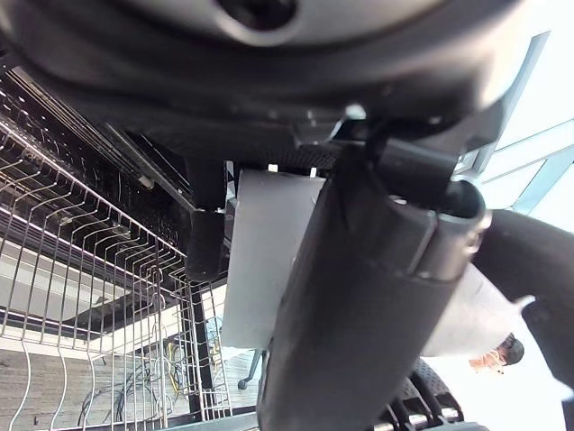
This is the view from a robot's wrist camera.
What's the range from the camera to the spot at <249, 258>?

101mm

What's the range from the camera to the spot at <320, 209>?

64mm

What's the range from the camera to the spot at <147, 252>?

567mm

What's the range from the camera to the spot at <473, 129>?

53mm

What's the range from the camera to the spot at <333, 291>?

60mm

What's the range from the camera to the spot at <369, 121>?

56mm

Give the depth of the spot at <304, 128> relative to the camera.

57mm

